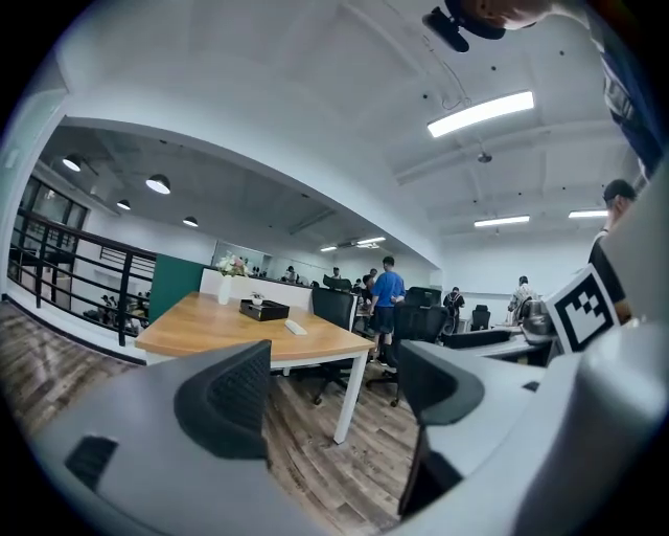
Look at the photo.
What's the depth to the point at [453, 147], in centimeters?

around 192.4 centimeters

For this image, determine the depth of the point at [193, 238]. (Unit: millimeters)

around 4480 millimeters

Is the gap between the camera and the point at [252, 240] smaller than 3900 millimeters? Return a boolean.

false

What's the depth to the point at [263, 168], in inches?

around 57.7 inches

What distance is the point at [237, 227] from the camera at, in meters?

around 5.266 meters

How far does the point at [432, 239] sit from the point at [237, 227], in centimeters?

around 654.9 centimeters

